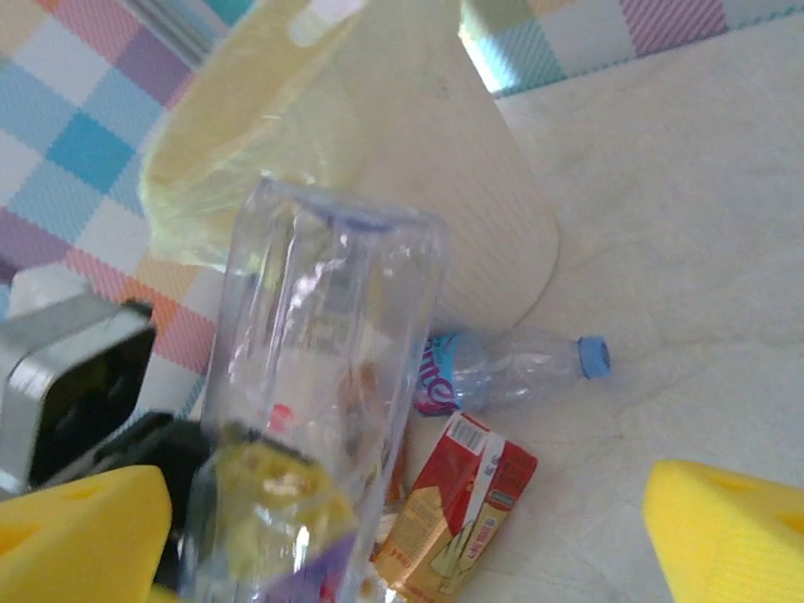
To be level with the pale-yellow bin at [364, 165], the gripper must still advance 0.241 metres.
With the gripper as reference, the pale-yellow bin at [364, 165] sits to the left.
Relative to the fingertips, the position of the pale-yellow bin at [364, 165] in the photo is higher.
